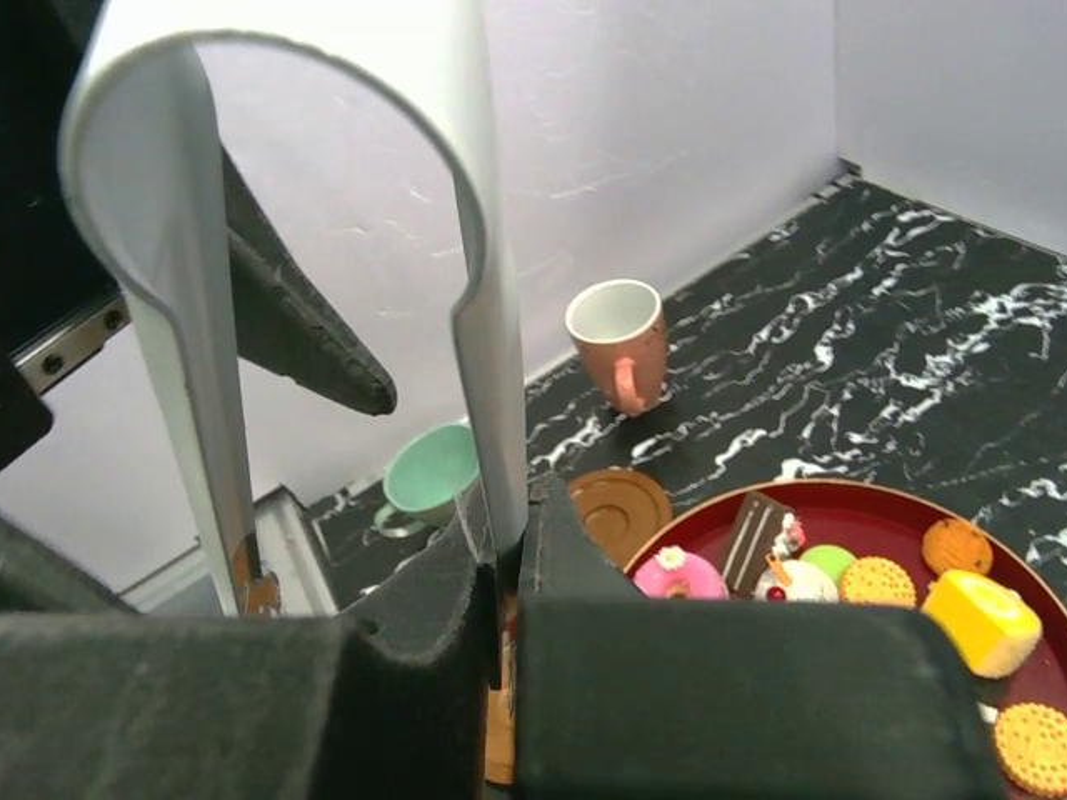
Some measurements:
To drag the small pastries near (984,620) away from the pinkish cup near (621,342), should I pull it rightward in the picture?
yes
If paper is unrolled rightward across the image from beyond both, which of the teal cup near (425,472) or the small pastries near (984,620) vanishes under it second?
the small pastries
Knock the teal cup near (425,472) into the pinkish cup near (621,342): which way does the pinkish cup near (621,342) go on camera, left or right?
right
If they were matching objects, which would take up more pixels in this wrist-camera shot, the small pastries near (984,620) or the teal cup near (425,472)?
the small pastries
